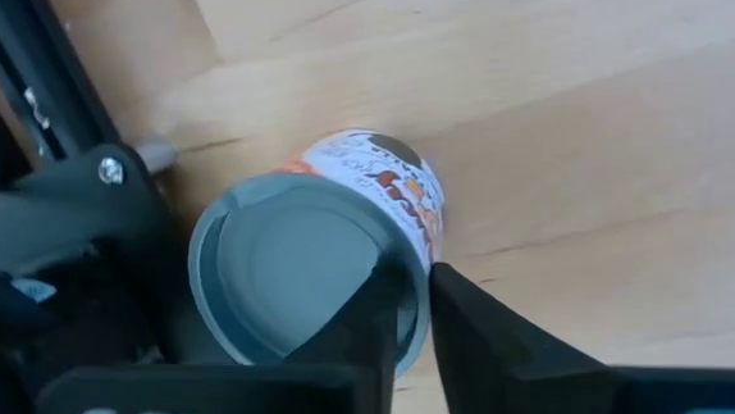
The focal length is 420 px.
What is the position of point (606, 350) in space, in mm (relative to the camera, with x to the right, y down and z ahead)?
(86, 52, 147)

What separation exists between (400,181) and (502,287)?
6.6 centimetres

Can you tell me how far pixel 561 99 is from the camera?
0.406 feet

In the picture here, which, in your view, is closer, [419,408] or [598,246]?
[598,246]

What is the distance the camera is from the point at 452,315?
0.264 feet

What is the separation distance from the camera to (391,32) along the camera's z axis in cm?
12.9

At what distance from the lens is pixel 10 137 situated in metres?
0.158

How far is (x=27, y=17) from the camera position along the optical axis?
0.480 feet

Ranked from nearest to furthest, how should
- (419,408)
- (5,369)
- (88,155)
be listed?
(5,369) → (88,155) → (419,408)

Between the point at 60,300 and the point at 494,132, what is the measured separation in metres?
0.160

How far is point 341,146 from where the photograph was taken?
4.62 inches

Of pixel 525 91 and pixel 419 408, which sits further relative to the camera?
pixel 419 408

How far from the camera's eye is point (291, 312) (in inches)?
4.56

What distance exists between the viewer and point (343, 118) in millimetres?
142

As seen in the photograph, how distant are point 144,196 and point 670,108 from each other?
0.172 metres

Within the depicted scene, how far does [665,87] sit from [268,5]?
0.403 ft

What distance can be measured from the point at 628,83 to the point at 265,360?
0.130 m

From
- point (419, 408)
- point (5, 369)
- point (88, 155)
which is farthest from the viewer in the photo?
point (419, 408)

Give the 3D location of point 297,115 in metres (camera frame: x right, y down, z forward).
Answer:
(-0.024, -0.032, 0.145)

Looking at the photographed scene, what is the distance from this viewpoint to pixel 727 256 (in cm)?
12.7

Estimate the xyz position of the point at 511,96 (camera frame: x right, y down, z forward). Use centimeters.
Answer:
(4.4, -3.4, 12.7)

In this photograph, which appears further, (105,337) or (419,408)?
(419,408)
